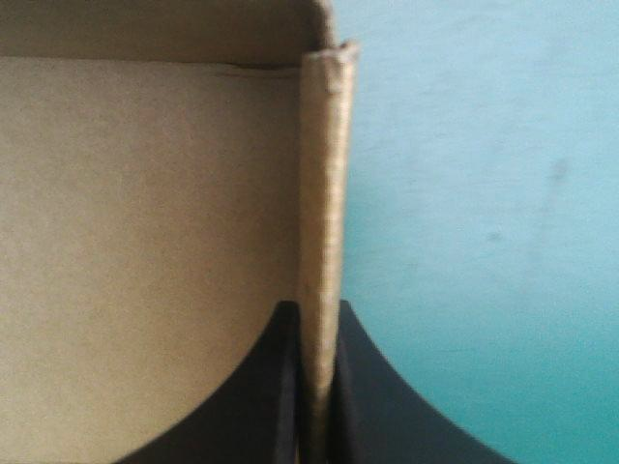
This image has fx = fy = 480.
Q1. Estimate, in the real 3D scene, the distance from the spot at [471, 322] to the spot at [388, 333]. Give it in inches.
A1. About 1.5 in.

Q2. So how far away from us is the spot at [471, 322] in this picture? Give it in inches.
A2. About 8.6 in.

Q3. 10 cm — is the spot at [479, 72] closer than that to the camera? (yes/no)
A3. No.

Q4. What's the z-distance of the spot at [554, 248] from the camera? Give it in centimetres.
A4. About 21.4 cm.

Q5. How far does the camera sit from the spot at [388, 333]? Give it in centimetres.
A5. About 21.8 cm.

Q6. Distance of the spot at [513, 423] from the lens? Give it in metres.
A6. About 0.229 m.

